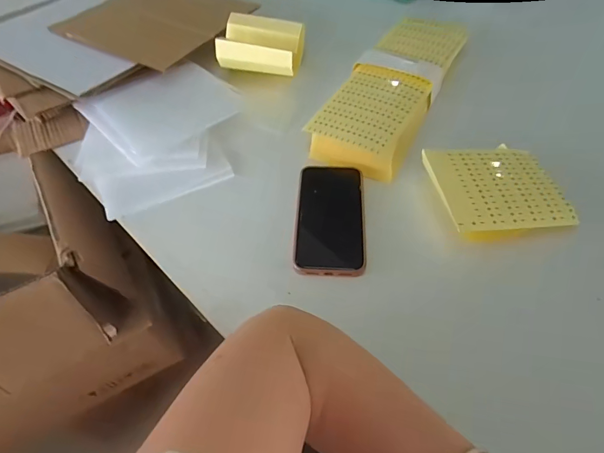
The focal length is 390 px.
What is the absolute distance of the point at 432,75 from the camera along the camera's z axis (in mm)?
552

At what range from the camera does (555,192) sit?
43.5 centimetres

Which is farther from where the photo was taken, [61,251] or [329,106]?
[61,251]

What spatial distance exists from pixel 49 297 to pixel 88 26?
1.361ft

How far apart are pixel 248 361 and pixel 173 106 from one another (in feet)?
1.34

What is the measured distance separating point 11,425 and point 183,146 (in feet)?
1.87

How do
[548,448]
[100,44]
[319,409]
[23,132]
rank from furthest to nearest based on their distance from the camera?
[100,44] > [23,132] > [548,448] > [319,409]

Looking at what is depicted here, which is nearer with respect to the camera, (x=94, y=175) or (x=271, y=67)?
(x=94, y=175)

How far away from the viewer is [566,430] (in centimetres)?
43.8

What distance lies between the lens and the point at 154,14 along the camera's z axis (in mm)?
628

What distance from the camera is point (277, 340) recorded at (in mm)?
266

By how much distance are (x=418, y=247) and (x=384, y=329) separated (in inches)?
3.89

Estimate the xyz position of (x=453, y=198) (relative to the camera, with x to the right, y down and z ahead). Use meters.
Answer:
(0.163, -0.030, 0.414)

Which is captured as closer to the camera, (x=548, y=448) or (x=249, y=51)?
(x=548, y=448)

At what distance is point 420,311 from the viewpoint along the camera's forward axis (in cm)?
41.0

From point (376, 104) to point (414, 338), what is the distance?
0.30m

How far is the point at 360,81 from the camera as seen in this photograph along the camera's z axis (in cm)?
54.0

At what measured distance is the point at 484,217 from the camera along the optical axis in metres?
0.41

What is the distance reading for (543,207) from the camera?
423 mm

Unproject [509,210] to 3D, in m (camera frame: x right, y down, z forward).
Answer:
(0.223, -0.017, 0.415)

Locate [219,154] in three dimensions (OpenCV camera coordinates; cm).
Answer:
(-10.8, -9.5, 50.7)

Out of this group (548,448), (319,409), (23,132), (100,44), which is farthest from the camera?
(100,44)

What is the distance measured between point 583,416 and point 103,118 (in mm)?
682
